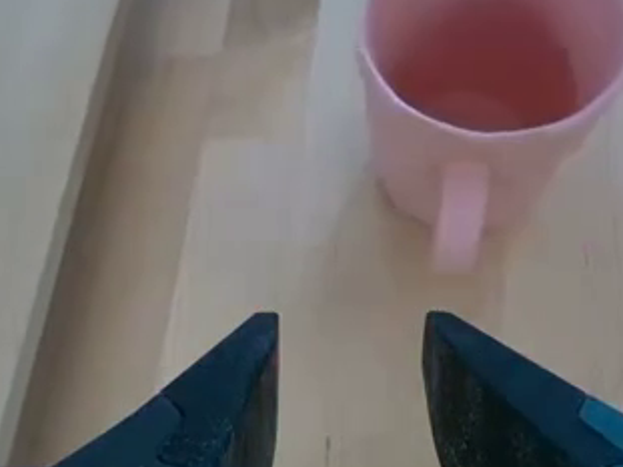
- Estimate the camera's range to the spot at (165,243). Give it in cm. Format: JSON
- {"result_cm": 29.1}
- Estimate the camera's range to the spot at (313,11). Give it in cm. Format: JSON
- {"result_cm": 33.4}
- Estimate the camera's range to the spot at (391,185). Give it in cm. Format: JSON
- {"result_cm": 27.6}
